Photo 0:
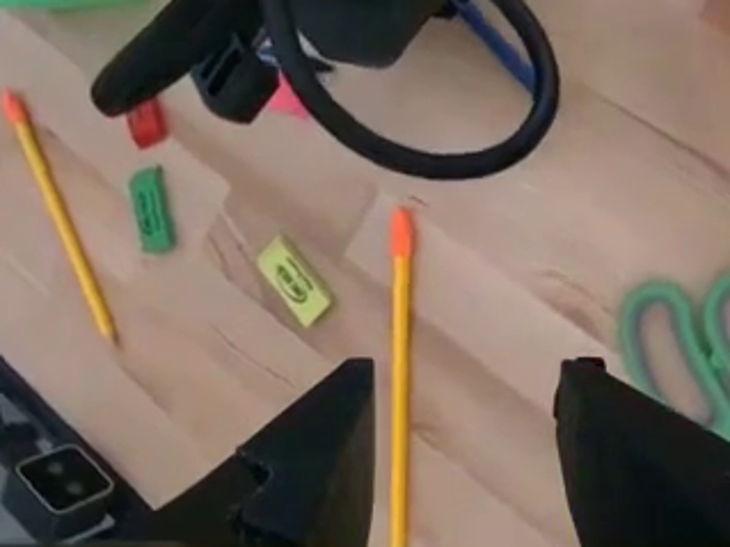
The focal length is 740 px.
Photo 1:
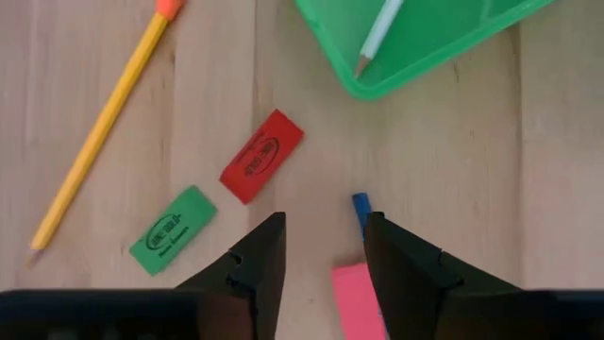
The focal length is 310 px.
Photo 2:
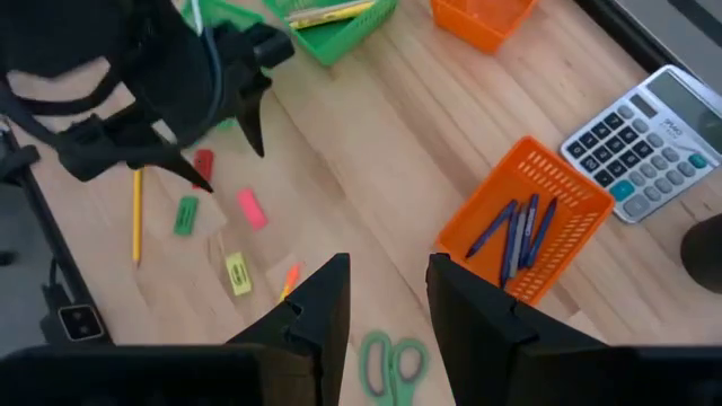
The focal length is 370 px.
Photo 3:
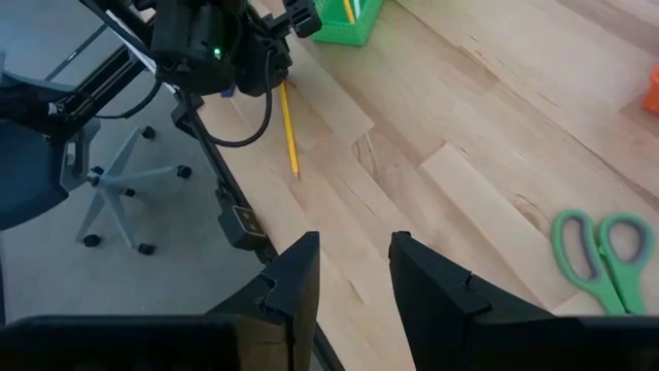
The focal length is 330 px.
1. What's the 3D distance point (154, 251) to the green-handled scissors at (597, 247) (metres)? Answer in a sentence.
They're about 1.656 m apart.
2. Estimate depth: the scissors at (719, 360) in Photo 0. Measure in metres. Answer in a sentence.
I'd estimate 0.302 m.
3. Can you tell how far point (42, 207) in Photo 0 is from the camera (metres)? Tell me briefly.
Roughly 0.483 m from the viewpoint.
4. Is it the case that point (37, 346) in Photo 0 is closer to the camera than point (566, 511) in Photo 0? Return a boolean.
false
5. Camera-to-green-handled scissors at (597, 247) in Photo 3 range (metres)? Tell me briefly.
Looks like 0.302 m.
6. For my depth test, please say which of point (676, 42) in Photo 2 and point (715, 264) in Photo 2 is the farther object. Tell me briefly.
point (676, 42) in Photo 2
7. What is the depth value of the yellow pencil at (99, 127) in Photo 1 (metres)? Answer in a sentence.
That's 0.170 m.
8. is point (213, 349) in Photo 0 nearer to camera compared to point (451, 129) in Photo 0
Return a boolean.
false
